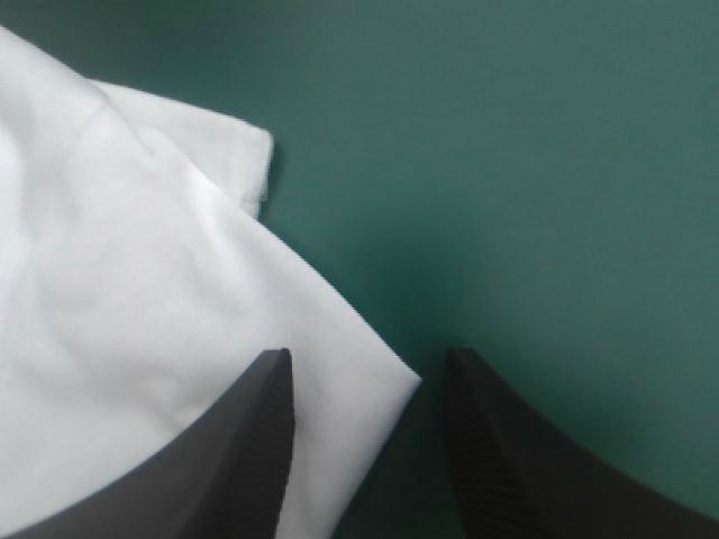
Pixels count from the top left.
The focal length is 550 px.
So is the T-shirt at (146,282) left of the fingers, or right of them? Left
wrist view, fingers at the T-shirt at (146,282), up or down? Up
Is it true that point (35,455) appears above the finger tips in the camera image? No
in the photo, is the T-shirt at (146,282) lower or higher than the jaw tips Higher
